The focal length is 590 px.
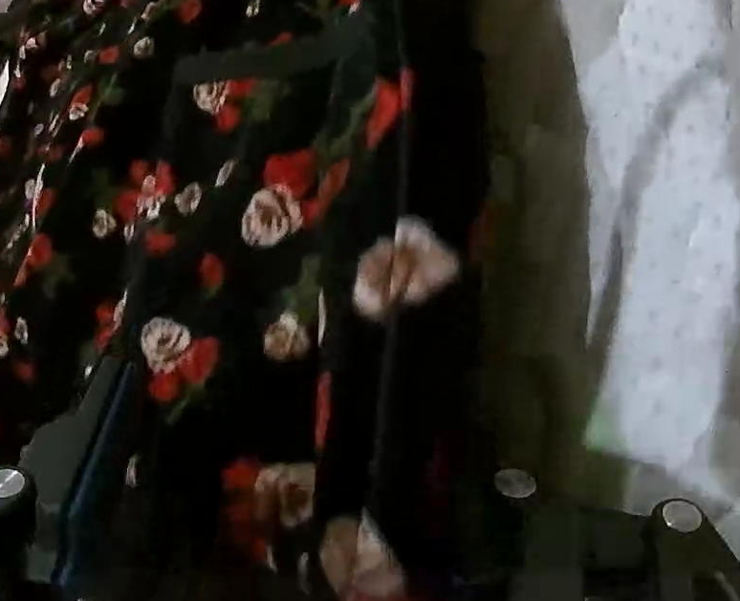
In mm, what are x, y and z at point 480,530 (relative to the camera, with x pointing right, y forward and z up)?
(17, 80, -34)

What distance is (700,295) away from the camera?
84 millimetres

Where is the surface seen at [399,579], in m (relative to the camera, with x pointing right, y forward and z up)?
(0.006, 0.083, -0.043)

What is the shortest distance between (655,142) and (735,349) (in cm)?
3.8

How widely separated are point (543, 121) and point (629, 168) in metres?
0.02

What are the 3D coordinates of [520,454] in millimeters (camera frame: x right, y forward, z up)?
(27, 100, -28)

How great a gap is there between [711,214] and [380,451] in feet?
0.21

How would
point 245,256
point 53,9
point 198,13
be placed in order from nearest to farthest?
point 245,256 < point 198,13 < point 53,9

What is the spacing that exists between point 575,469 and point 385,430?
0.04m

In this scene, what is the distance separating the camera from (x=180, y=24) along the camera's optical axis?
188 mm

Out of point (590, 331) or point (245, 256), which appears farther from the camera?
point (245, 256)

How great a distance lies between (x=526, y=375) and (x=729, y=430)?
0.127ft

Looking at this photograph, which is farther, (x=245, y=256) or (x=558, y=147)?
(x=245, y=256)

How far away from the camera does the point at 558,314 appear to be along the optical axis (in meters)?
0.10

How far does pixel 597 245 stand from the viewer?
9.8 cm

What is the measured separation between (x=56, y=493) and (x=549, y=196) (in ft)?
0.32

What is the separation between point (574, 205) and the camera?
0.10m

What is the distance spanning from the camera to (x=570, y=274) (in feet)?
0.33

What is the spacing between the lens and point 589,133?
3.99 inches

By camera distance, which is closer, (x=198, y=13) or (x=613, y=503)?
(x=613, y=503)

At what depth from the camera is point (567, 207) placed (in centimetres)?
10.3

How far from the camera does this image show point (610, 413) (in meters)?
0.09

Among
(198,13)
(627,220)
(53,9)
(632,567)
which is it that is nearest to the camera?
(632,567)
